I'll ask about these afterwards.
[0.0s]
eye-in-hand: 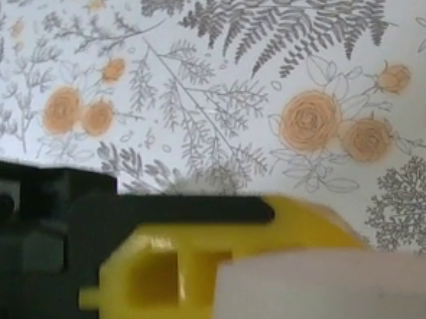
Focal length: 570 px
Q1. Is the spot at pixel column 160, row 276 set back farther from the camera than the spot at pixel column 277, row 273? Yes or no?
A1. Yes.

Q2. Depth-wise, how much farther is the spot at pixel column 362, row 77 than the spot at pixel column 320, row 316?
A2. Approx. 28.1 cm.

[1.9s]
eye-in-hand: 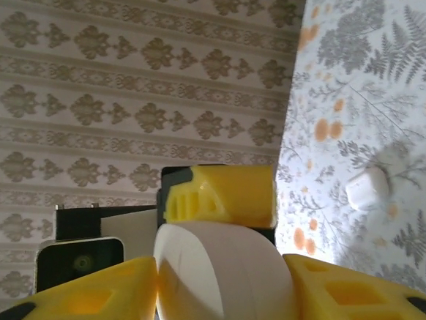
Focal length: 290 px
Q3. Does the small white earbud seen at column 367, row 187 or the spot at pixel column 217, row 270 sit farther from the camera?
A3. The small white earbud seen at column 367, row 187.

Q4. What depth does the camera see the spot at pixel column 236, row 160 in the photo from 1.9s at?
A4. Approx. 71.4 cm.

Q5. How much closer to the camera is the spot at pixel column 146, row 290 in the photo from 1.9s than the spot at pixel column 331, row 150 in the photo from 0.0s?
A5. 25.7 cm.

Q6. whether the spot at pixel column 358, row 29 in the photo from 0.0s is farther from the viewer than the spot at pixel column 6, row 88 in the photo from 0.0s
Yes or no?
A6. No.

